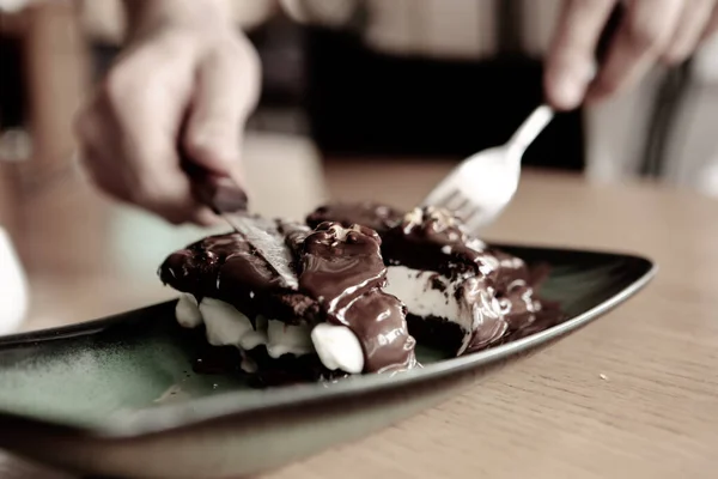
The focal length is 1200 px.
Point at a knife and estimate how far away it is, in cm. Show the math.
Position in the image: (239, 220)
Edges: (188, 164), (298, 287)
Size in pixels = sqrt((298 - 188)^2 + (287 - 164)^2) = 165 px
True size: about 6.3 cm
Distance from the camera = focal length * true size / size in pixels = 1200 * 6.3 / 165 = 45.8 cm
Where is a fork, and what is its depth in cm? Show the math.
Position in the image: (488, 176)
Edges: (454, 211), (553, 111)
Size in pixels = sqrt((553 - 454)^2 + (211 - 111)^2) = 141 px
True size: about 5.7 cm
Distance from the camera = focal length * true size / size in pixels = 1200 * 5.7 / 141 = 48.5 cm
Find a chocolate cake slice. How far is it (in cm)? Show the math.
Position in the image: (300, 314)
Edges: (159, 271), (406, 323)
Size in pixels = sqrt((406 - 159)^2 + (323 - 271)^2) = 252 px
True size: about 7.7 cm
Distance from the camera = focal length * true size / size in pixels = 1200 * 7.7 / 252 = 36.7 cm
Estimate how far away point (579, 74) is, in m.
0.55
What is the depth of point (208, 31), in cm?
58.1
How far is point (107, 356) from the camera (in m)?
0.38
